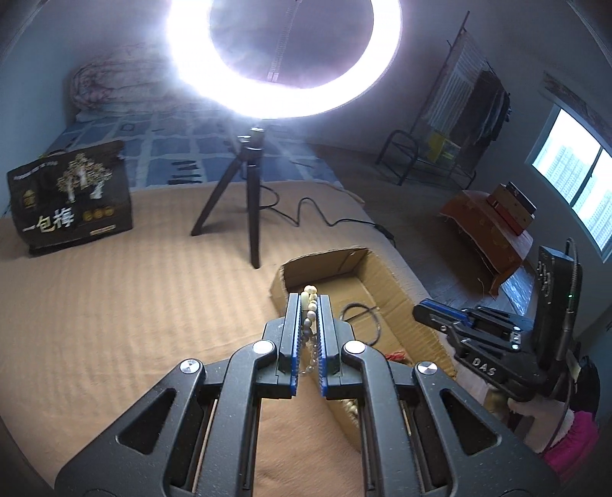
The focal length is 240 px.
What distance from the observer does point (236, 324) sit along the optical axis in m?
0.28

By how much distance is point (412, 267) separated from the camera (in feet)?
3.44

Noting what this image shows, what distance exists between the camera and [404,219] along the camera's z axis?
1.36 meters

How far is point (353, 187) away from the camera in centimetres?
143.4

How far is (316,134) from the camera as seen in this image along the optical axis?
1.72 meters

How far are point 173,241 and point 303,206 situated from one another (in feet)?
0.93

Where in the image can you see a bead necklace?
[309, 306]

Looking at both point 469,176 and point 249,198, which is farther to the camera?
point 469,176

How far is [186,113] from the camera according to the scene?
75.7 cm

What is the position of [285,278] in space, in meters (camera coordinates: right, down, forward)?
(-0.029, 0.050, 0.315)

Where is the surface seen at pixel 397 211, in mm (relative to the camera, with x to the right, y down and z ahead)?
(568, -183, 1393)

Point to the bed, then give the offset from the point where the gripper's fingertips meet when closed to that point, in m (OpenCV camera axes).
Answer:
(114, 306), offset (-0.252, 0.050, 0.093)

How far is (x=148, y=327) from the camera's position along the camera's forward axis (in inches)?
8.96

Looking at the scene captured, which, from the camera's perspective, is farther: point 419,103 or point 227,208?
point 419,103

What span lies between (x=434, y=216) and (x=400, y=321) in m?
1.50

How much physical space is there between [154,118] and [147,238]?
2.115 feet

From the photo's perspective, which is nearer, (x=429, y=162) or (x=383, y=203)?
(x=383, y=203)

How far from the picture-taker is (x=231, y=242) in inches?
14.76

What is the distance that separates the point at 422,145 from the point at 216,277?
2.02m
